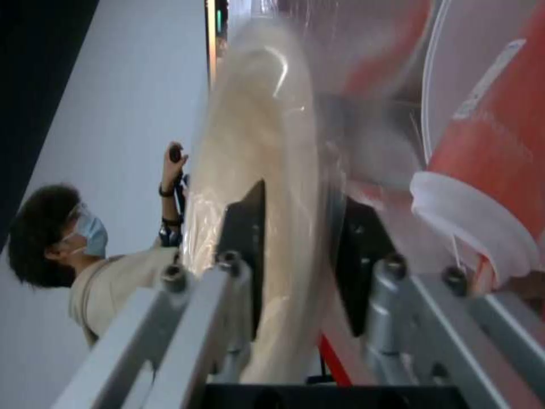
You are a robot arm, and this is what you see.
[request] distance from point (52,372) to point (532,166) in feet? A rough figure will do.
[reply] 10
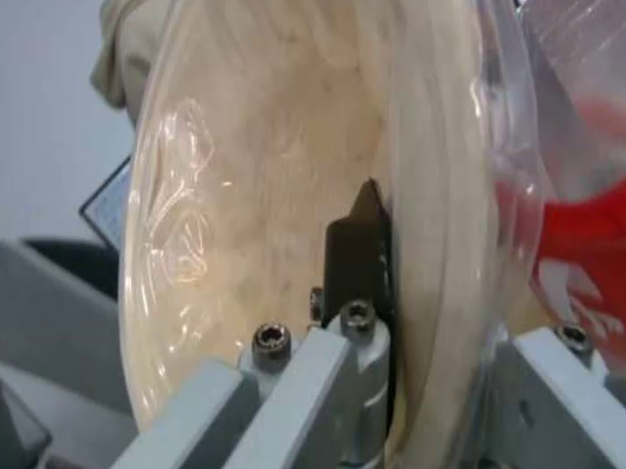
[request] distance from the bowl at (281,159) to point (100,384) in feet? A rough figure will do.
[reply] 5
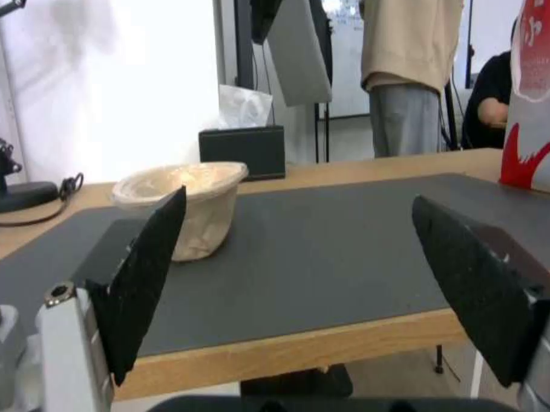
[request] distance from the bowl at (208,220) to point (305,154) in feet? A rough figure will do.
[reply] 9
